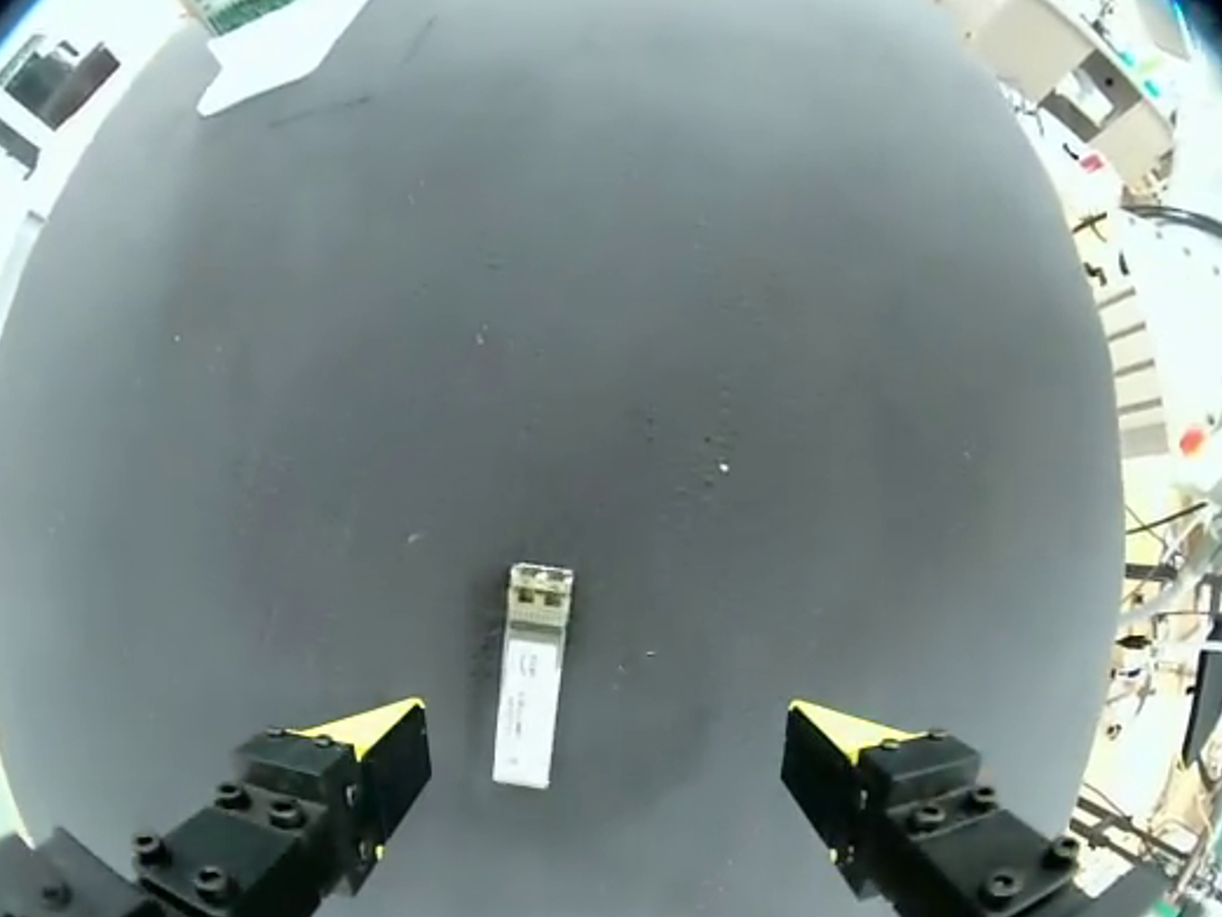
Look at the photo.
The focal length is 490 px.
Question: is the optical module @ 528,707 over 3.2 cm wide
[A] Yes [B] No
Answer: [B] No

